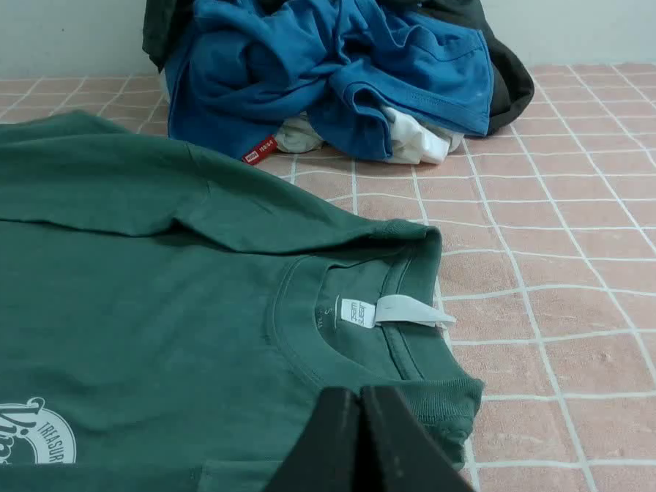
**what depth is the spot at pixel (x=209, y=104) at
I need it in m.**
0.531 m

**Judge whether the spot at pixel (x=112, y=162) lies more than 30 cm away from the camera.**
yes

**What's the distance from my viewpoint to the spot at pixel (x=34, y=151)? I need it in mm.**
457 mm

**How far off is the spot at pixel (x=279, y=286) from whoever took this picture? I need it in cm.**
38.0 cm

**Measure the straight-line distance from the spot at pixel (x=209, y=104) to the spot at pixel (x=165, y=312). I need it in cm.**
22.2 cm

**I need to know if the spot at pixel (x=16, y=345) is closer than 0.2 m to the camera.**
no

